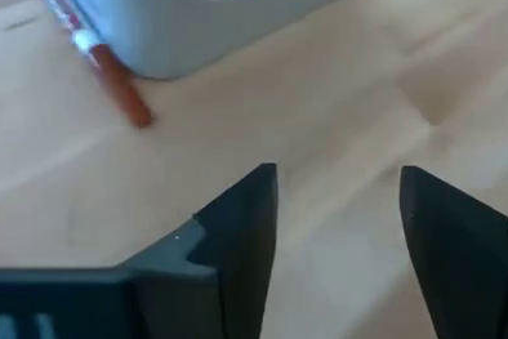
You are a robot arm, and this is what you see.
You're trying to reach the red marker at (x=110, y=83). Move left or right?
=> left
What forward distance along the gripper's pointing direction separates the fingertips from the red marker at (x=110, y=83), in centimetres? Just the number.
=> 9.9
